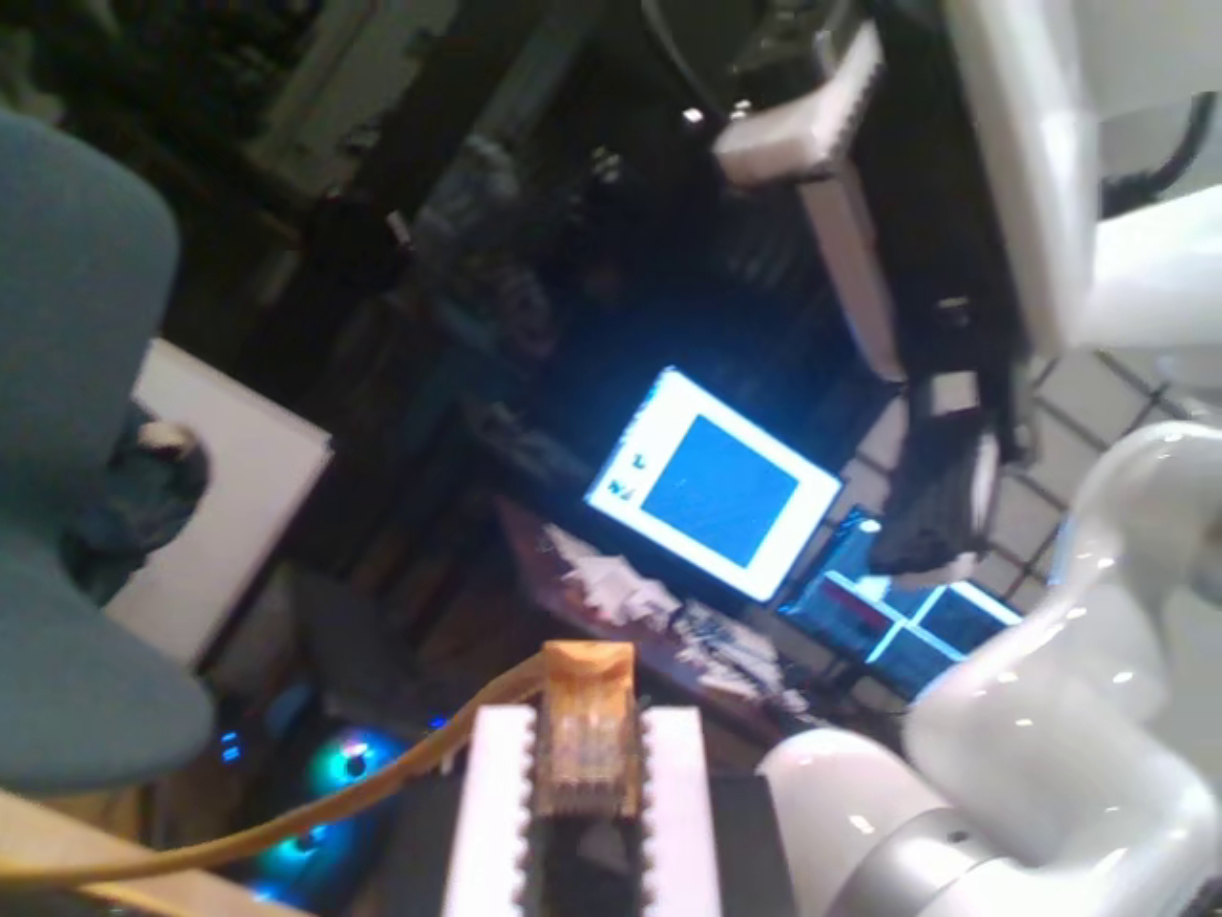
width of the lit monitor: 0.29 m
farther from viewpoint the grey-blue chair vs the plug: the grey-blue chair
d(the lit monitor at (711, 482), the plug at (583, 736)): 2.13 m
